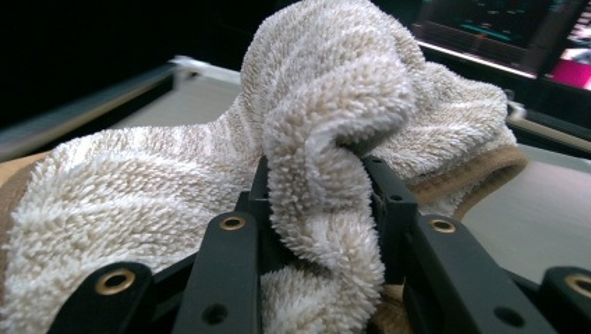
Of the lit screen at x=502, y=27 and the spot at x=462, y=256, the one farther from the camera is the lit screen at x=502, y=27.
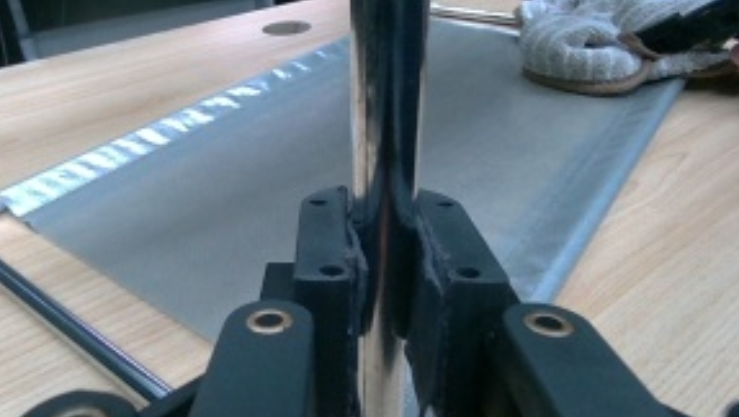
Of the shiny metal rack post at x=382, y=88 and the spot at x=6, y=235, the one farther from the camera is the spot at x=6, y=235.
